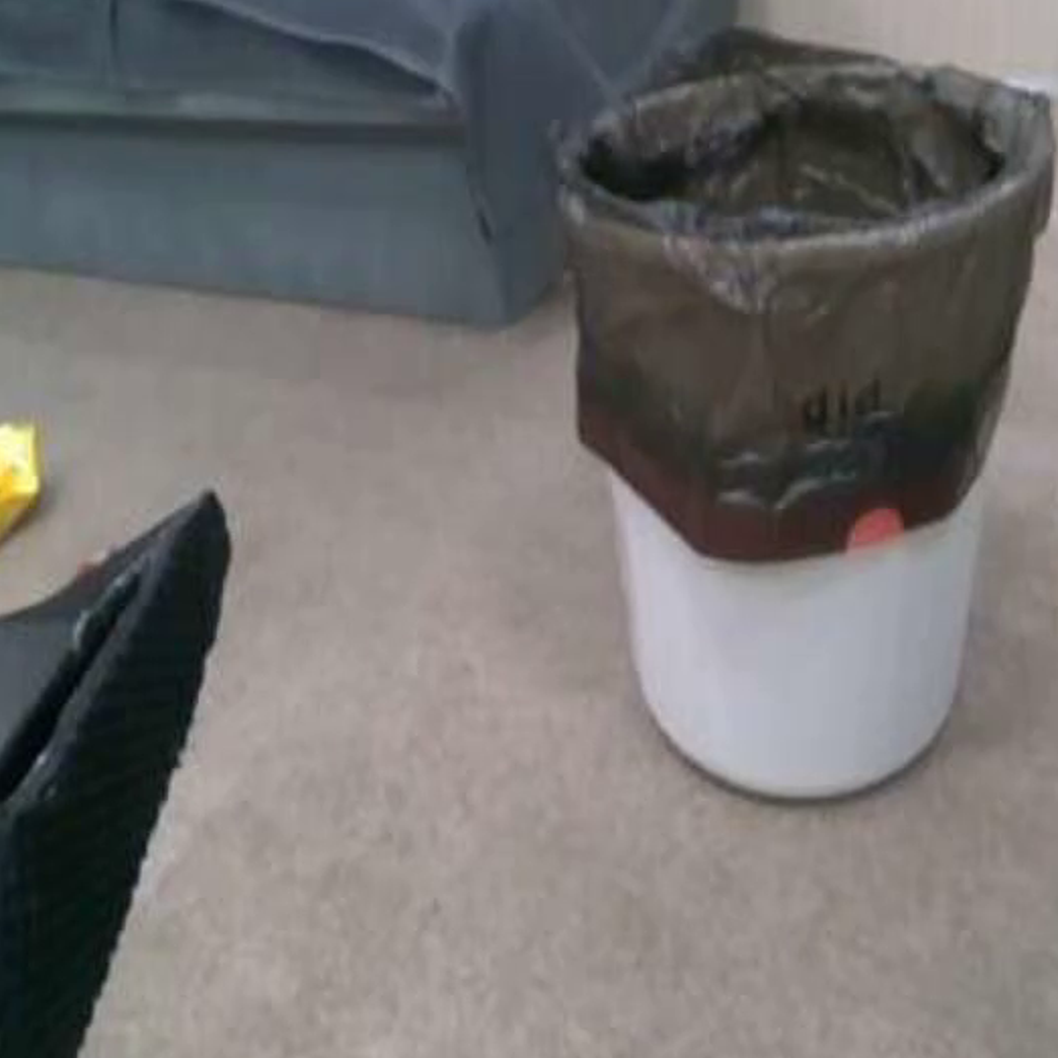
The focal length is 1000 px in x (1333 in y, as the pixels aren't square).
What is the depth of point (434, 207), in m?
1.078
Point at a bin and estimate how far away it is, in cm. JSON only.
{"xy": [858, 260], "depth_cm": 42.4}
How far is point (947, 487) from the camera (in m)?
0.486
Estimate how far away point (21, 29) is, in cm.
121.3
